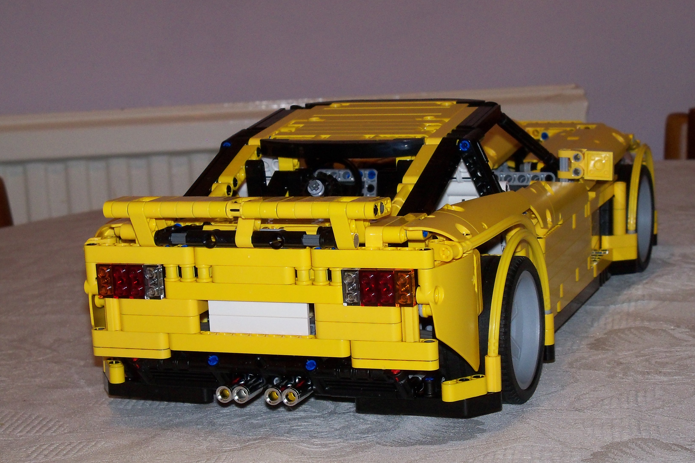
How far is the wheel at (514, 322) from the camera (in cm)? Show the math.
Opposite edges: (513, 257), (512, 403)
Physical span ≈ 6.9 cm
Span in the image = √((513 - 512)² + (403 - 257)²) = 146 px
Focal length ≈ 1570 px
Depth = focal length · physical span / span in the image = 1570 · 6.9 / 146 = 74.2 cm
